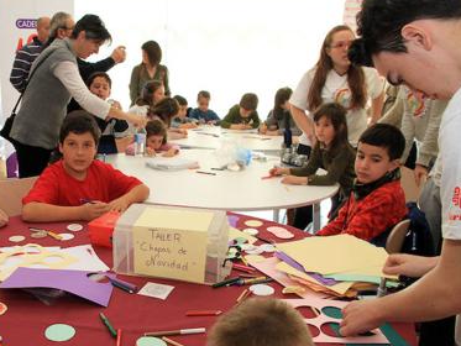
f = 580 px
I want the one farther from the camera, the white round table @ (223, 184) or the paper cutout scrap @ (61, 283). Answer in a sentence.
The white round table is further away.
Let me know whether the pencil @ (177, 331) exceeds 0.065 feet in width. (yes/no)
No
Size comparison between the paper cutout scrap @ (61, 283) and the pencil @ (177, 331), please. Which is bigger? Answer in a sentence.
It'd be the paper cutout scrap.
